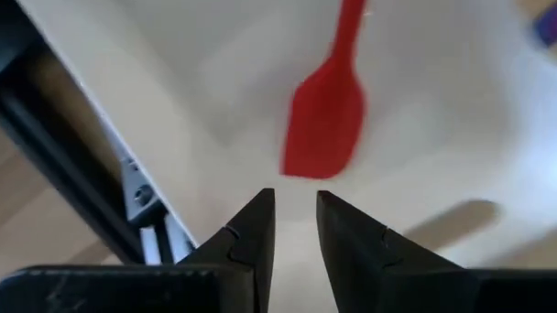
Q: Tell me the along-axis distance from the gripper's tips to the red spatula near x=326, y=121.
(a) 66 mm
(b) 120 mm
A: a
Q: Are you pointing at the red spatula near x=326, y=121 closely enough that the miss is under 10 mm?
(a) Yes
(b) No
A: b
